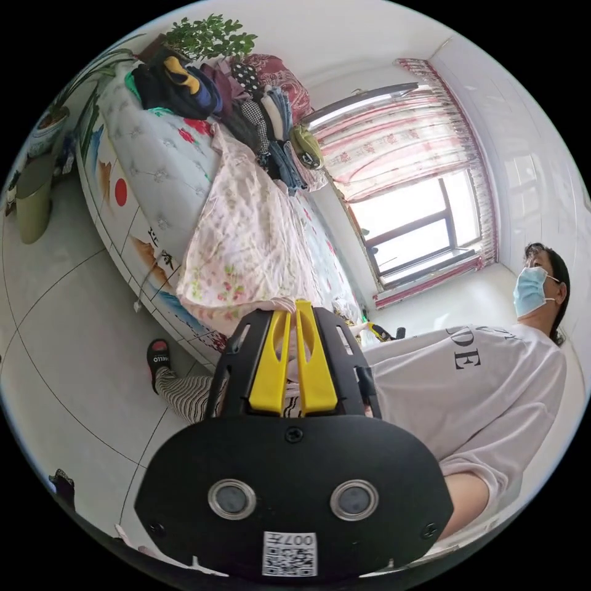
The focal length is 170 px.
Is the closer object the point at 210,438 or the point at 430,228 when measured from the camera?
the point at 210,438

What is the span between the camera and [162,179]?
0.257 meters

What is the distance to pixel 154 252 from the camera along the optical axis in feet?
1.212

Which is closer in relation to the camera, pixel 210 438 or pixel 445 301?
pixel 210 438

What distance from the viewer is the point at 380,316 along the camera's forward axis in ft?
8.101

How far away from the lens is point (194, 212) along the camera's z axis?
1.027 ft

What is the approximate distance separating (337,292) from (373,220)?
153.4 centimetres

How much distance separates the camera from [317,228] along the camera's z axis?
1.645 meters

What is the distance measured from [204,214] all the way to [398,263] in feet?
9.348

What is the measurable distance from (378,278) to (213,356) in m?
2.523

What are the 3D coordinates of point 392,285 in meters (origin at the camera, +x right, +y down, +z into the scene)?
(1.443, -0.221, 2.372)

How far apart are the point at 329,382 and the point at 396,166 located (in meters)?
2.456

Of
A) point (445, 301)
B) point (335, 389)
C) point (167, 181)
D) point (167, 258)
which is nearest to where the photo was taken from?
point (335, 389)

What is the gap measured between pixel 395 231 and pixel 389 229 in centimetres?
9.8

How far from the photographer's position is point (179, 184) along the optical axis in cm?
28.2

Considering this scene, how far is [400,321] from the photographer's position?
2.180 metres

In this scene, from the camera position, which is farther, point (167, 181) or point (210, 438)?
point (167, 181)

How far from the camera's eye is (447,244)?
206.7 cm

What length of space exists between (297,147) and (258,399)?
111.9cm

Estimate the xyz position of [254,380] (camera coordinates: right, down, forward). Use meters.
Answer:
(-0.018, 0.034, 0.069)

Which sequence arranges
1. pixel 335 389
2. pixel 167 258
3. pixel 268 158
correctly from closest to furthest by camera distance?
pixel 335 389
pixel 167 258
pixel 268 158

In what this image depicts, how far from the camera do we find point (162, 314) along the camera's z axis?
1.736ft

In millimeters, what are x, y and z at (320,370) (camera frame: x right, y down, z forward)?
(11, 32, 73)
